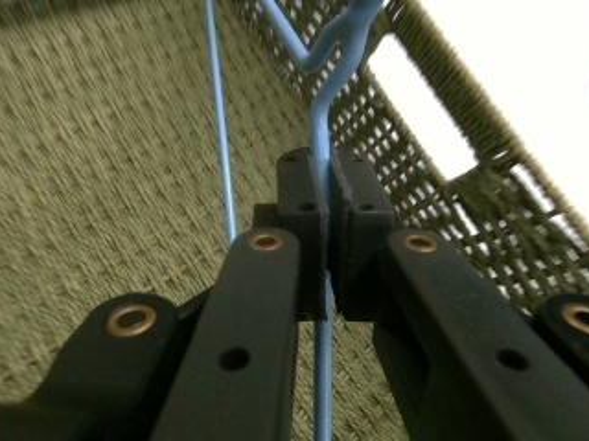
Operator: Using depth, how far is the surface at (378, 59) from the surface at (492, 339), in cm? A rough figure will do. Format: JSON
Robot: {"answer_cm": 31}
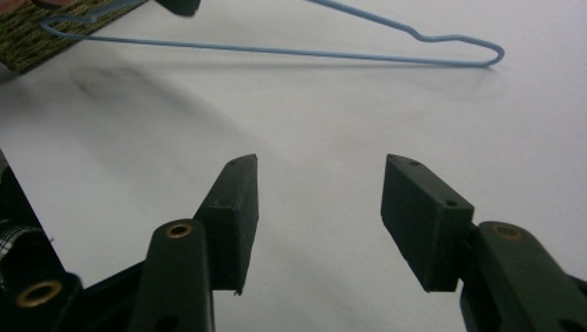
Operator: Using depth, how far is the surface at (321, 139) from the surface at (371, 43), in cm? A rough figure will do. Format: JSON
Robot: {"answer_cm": 11}
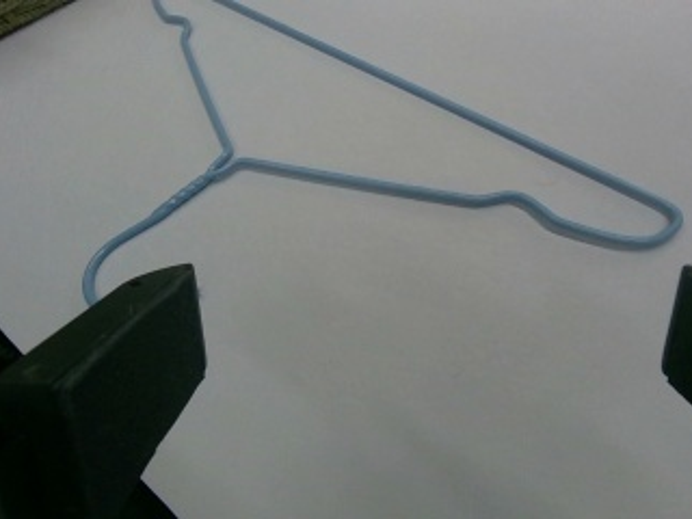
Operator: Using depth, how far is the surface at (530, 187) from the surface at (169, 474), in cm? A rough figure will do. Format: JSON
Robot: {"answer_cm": 20}
